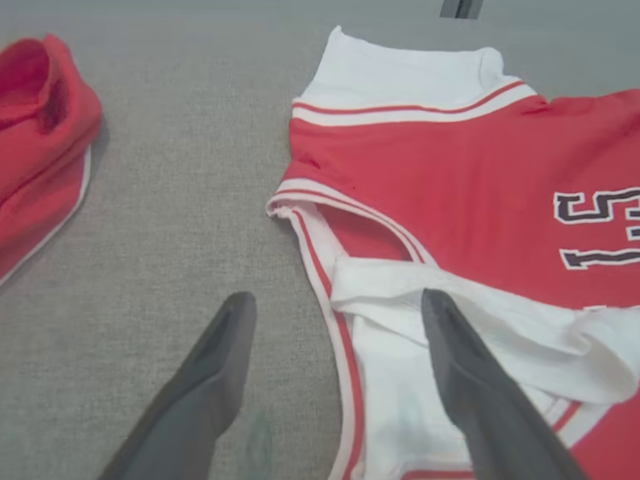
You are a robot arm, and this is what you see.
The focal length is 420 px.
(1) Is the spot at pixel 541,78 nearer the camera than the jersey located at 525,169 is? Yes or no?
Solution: No.
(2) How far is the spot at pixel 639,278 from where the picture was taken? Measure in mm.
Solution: 190
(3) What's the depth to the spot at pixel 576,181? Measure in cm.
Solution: 23.0
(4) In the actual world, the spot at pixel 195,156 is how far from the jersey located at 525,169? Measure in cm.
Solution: 17.7
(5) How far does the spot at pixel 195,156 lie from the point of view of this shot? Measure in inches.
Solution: 8.9
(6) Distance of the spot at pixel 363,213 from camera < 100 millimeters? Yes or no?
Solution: No.
